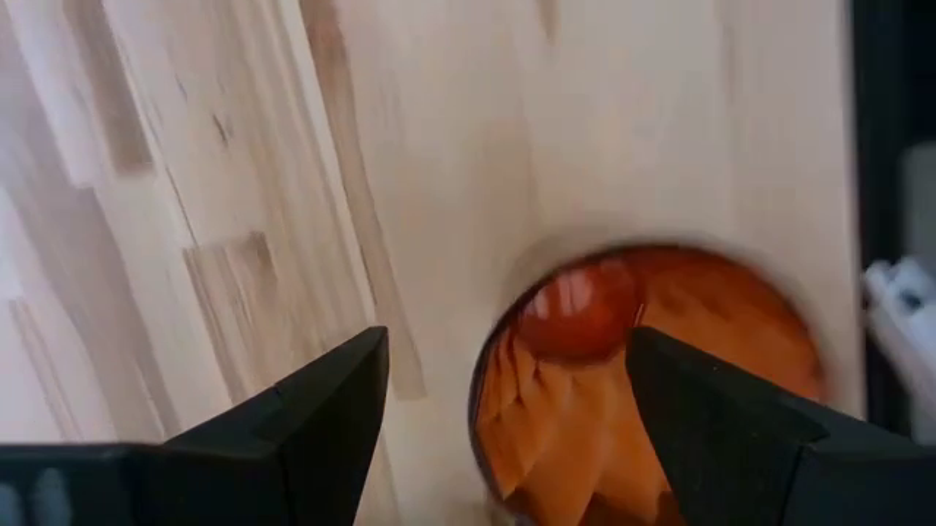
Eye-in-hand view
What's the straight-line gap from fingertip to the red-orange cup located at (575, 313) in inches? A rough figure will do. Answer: 5 inches
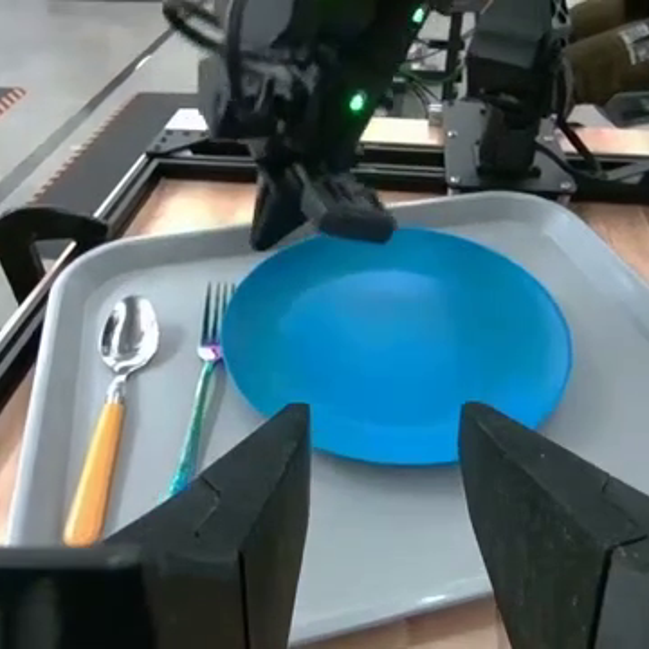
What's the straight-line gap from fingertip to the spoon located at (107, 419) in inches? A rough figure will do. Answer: 12 inches
